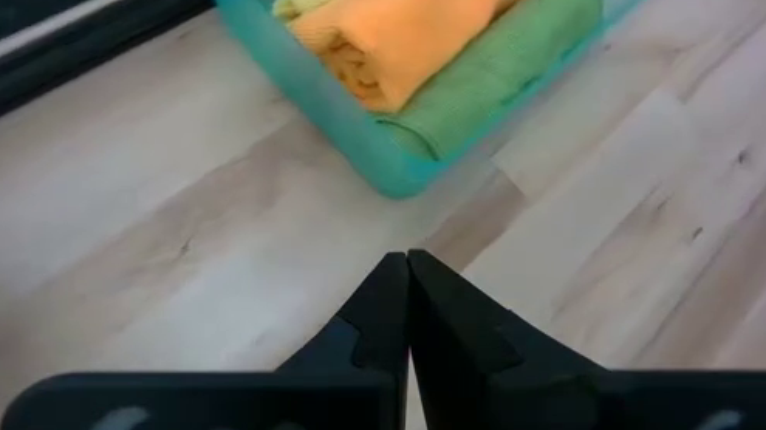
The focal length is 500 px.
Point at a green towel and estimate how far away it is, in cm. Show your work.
Position in the image: (554, 17)
Edge pixels: (476, 37), (520, 89)
Size in pixels = √((520 − 476)² + (89 − 37)²) = 68 px
Physical size ≈ 3.9 cm
Depth = focal length × physical size ÷ size in pixels = 500 × 3.9 ÷ 68 = 28.7 cm
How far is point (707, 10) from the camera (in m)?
0.401
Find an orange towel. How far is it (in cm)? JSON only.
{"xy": [400, 23], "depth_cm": 24.2}
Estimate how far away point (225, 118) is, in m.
0.295
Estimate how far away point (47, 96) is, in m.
0.283
